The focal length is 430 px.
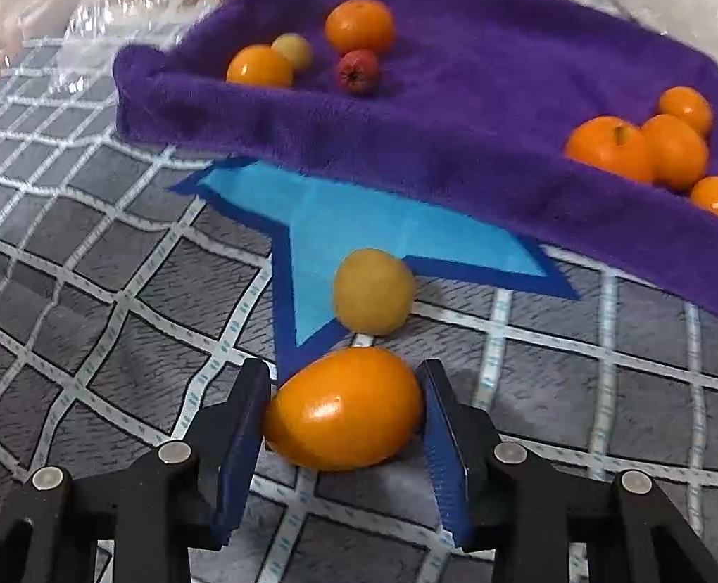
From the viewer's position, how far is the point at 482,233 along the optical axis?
0.541 ft

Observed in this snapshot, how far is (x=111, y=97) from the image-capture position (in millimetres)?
233

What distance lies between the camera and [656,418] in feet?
0.396

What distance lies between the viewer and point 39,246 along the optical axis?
0.531ft

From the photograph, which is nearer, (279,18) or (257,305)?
(257,305)

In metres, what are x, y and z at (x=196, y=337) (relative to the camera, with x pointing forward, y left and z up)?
(0.142, 0.055, -0.016)

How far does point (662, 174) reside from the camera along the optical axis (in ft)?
0.542

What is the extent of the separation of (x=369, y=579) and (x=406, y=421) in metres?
0.048

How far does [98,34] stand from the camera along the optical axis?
0.908 ft

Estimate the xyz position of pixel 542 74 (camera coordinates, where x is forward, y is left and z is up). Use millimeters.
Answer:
(226, -114, 131)

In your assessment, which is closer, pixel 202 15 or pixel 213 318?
pixel 213 318

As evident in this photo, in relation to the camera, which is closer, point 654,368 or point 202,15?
point 654,368

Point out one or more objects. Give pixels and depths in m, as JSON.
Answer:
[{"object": "oval orange fruit", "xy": [342, 418], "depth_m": 0.099}, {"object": "yellow fruit", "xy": [374, 291], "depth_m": 0.132}, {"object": "red fruit", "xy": [359, 69], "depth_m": 0.197}, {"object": "purple towel", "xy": [474, 91], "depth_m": 0.212}]

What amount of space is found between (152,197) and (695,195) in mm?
251

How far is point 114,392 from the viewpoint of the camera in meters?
0.128

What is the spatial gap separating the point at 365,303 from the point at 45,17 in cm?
57.7

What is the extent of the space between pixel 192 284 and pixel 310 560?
4.10 inches

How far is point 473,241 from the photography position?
6.41 inches
